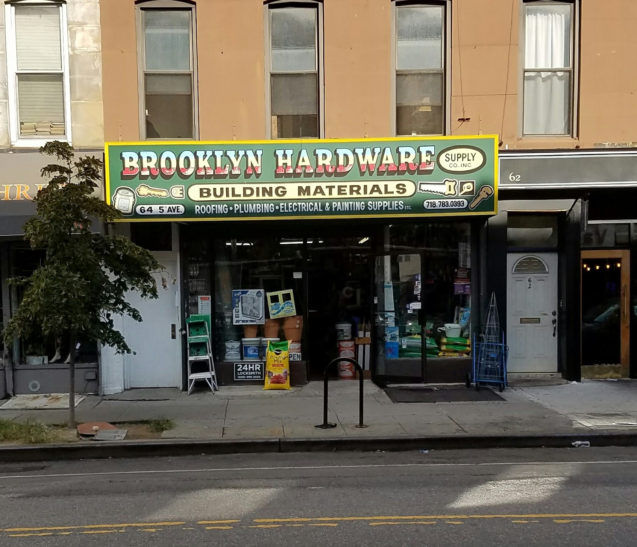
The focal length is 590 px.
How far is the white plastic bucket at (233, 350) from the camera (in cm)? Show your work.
Edges: (232, 340), (232, 361)
Physical size ≈ 38.7 cm
Size in the image = 361 - 340 = 21 px
Depth = focal length * physical size / size in the image = 590 * 38.7 / 21 = 1087.3 cm
